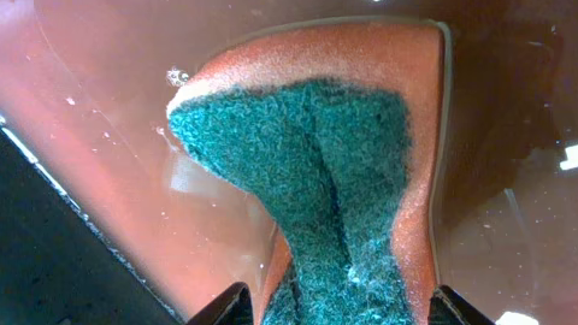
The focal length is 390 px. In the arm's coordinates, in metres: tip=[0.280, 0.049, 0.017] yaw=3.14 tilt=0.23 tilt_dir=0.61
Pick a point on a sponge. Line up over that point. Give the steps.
Sponge: at (306, 140)
Where the gripper would land: (337, 305)
Offset right in the image ≈ -0.005 m
Offset up in the image ≈ 0.047 m
Image right, in the arm's axes = (cos(yaw), sin(yaw)) = (cos(3.14), sin(3.14)) = (-1.000, 0.002)
Image up, in the arm's axes = (-sin(yaw), cos(yaw)) = (-0.002, -1.000)
Move = offset right × image right + offset up × image up = -0.005 × (-1.000, 0.002) + 0.047 × (-0.002, -1.000) = (0.005, -0.047) m
Target = tip + move = (0.280, 0.049) + (0.005, -0.047) = (0.285, 0.002) m
Length of the move = √(0.005² + (-0.047)²) = 0.047 m
Lined up to begin with (within 0.02 m)? 0.047 ≥ 0.02, so no
